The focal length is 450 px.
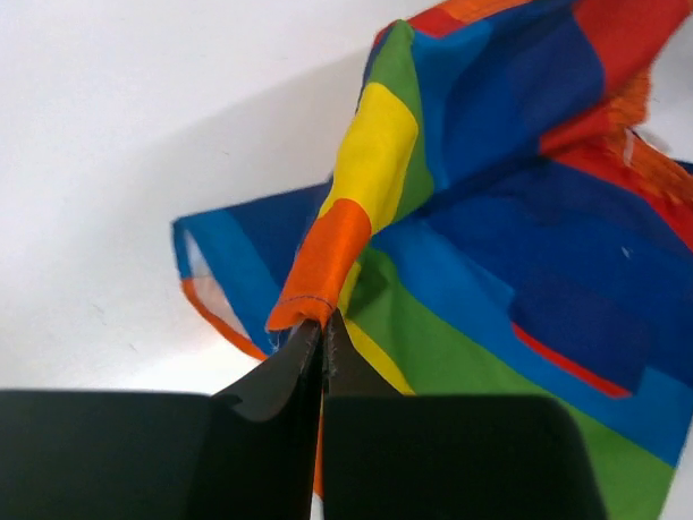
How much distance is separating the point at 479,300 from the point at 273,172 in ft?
0.713

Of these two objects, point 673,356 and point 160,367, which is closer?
point 160,367

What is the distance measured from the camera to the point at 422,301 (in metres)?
0.385

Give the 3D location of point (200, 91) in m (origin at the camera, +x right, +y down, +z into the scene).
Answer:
(-0.138, -0.159, 0.418)

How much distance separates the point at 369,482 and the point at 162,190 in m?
0.399

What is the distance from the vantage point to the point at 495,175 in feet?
1.316

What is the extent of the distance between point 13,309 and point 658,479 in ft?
1.795

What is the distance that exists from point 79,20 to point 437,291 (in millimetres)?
421

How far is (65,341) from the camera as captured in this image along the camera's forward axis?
0.341 metres

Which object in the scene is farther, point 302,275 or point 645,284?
point 645,284

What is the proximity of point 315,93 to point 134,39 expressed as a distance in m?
0.180

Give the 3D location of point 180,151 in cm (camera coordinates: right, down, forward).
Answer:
(-14.9, -9.8, 39.9)

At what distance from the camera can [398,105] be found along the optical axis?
191mm

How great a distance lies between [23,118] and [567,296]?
20.14 inches

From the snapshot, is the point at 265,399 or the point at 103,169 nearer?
the point at 265,399

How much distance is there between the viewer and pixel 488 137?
13.80 inches

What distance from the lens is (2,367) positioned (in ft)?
1.082

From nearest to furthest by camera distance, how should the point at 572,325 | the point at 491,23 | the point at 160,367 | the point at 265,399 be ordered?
the point at 265,399 → the point at 491,23 → the point at 160,367 → the point at 572,325

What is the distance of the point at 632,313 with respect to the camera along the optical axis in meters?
0.413

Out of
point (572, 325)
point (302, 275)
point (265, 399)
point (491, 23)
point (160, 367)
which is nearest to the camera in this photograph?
point (265, 399)

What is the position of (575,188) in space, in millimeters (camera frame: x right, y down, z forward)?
(225, -70, 438)

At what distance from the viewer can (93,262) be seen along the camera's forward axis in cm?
36.1

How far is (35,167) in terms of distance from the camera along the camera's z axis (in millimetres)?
375
